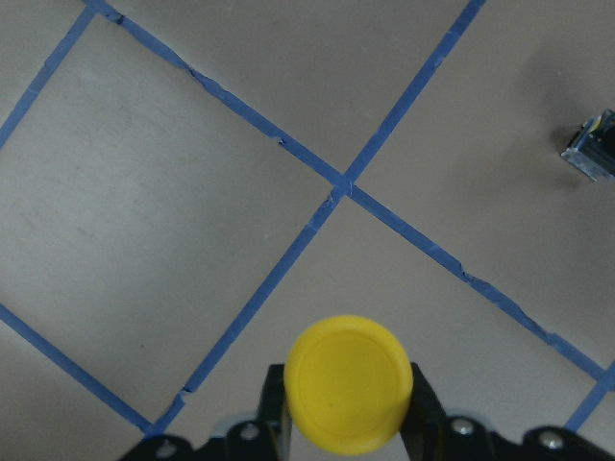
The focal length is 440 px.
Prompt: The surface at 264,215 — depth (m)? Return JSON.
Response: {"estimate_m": 0.337}

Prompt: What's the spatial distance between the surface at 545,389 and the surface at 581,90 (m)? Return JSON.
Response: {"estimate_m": 0.219}

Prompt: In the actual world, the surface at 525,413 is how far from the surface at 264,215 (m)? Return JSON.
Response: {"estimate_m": 0.242}

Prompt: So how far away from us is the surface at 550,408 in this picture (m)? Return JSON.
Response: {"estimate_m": 0.324}

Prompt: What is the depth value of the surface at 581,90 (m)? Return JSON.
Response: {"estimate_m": 0.320}

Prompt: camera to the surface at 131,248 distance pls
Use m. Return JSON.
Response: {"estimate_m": 0.345}

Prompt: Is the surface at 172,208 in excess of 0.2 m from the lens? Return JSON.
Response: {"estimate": true}

